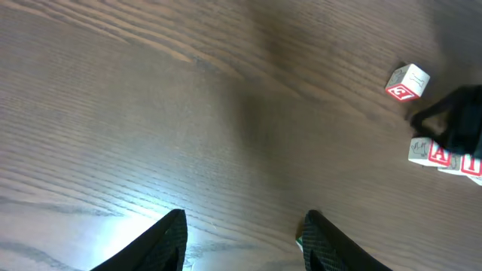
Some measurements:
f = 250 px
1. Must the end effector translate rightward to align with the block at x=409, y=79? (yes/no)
Yes
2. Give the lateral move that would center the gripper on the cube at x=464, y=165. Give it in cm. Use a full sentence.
Measured left/right from the fingertips, the cube at x=464, y=165 sits 26.4 cm right.
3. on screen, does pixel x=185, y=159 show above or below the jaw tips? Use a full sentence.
In the 2D image, pixel x=185, y=159 is above the jaw tips.
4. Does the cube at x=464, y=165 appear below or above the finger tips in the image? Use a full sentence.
In the image, the cube at x=464, y=165 is above the finger tips.
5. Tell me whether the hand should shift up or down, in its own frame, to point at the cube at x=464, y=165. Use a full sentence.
To aim directly at the cube at x=464, y=165, the end effector must shift, in its own frame, down.
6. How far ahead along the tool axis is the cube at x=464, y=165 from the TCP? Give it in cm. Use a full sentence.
Ignoring sideways offset, the cube at x=464, y=165 is ahead of the fingertips along the approach axis by 17.3 cm.
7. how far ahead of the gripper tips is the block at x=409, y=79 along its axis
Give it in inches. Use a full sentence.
The forward distance from the fingertips along the gripper's axis to the block at x=409, y=79 is 8.5 in.
